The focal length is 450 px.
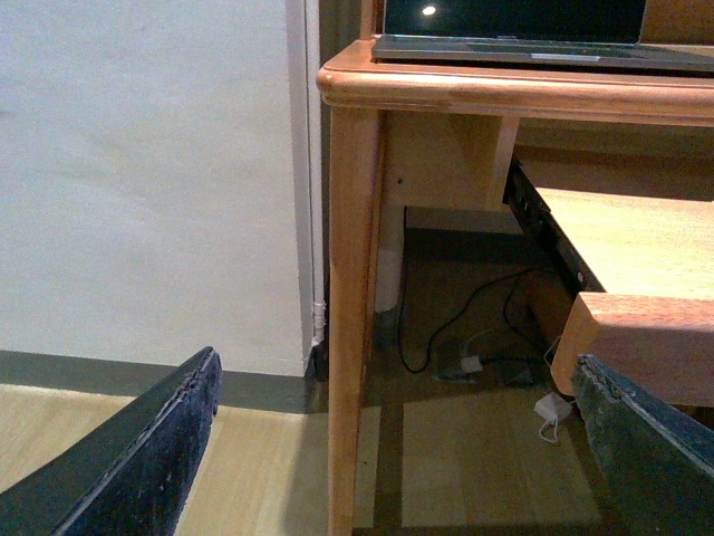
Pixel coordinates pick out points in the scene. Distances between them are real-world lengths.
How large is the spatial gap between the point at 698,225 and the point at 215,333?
770 millimetres

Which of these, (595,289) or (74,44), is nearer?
(595,289)

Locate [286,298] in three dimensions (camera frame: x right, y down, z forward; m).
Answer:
(-0.129, 0.044, 0.816)

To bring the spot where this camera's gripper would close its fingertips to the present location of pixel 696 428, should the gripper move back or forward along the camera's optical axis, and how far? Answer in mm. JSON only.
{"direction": "back", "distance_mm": 26}

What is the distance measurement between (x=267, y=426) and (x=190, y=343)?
0.772ft

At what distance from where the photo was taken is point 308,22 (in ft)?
2.123

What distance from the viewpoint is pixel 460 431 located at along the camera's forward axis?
37.16 inches

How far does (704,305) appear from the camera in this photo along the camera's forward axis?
0.195m

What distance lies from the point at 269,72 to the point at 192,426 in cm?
62.0

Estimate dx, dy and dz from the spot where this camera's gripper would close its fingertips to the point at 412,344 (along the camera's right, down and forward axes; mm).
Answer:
(136, 161, 1062)

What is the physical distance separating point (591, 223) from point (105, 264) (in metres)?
0.785

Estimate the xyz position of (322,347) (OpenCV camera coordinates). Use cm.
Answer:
(-7.2, 15.8, 95.9)

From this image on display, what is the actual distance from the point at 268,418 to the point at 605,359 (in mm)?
854

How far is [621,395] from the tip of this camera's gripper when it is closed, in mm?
45

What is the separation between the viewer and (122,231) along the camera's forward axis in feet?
2.484

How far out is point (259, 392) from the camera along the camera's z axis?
0.938m

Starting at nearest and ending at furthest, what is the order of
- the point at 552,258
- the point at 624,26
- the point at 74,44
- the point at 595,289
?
the point at 595,289
the point at 552,258
the point at 624,26
the point at 74,44

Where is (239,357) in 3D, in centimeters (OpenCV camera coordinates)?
(-23.5, 16.7, 89.2)

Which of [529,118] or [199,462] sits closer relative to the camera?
[199,462]

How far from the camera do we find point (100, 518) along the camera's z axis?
61mm

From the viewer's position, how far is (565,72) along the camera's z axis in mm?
347

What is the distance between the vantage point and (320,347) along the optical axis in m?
0.956

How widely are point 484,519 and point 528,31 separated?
2.532ft

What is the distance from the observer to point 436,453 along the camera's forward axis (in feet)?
2.951

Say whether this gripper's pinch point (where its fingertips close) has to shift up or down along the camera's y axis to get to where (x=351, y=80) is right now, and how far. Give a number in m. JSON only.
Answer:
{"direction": "up", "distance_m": 0.161}

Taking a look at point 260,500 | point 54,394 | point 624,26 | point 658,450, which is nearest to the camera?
point 658,450
